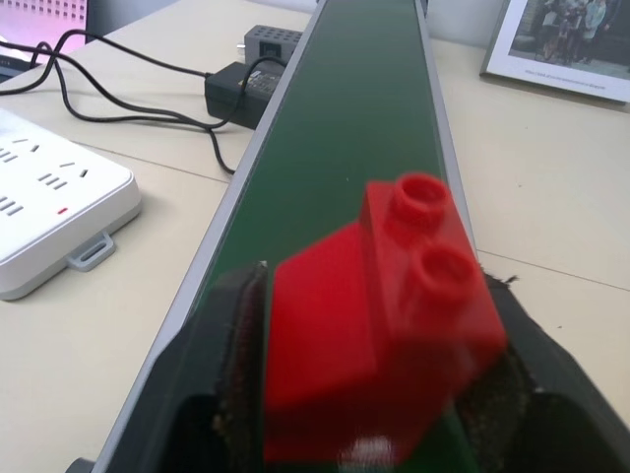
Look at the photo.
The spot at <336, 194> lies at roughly 158 mm from the camera.
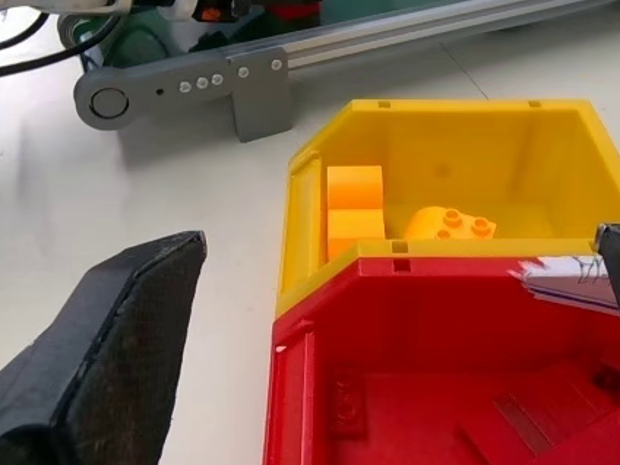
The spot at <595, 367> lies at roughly 274 mm from the camera.
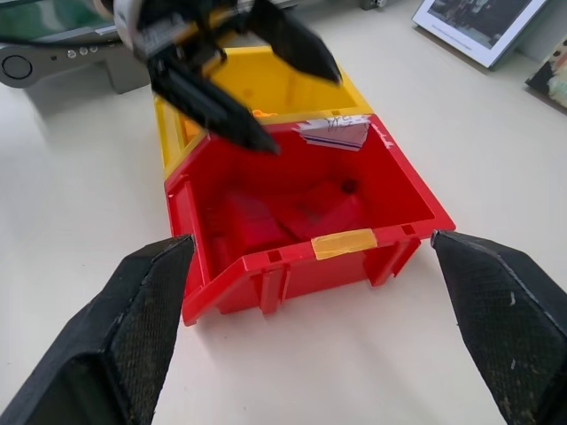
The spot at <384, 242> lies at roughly 229 mm from the camera.
